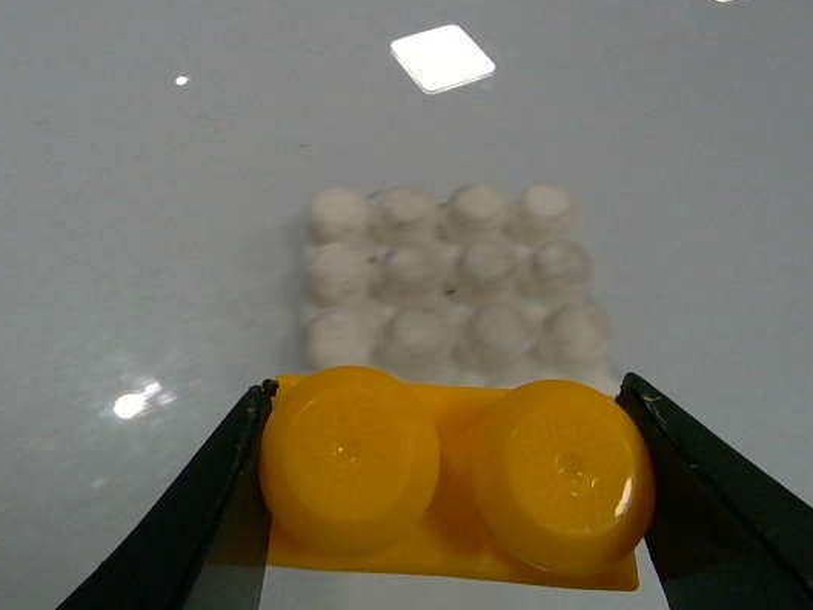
Length of the yellow block? Answer in mm. Format: JSON
=> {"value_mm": 53}
Say the depth of the yellow block. Answer in mm. Format: JSON
=> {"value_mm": 82}
would the yellow block be more than 60 millimetres across
Format: JSON
=> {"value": false}
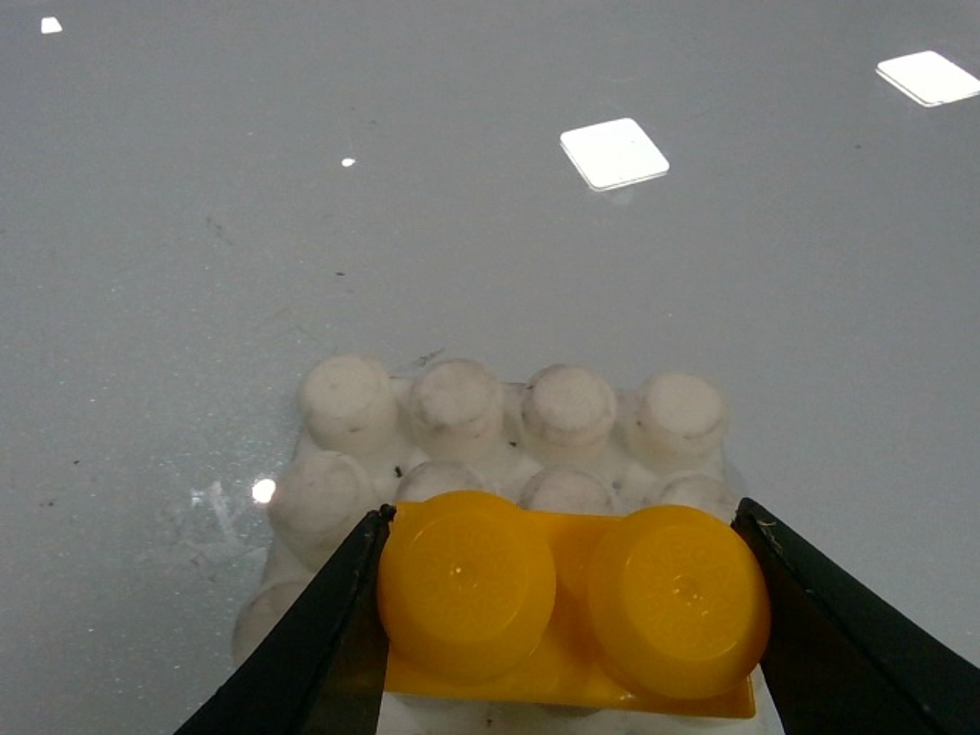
Say the depth of the yellow block. Answer in mm. Format: JSON
=> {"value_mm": 83}
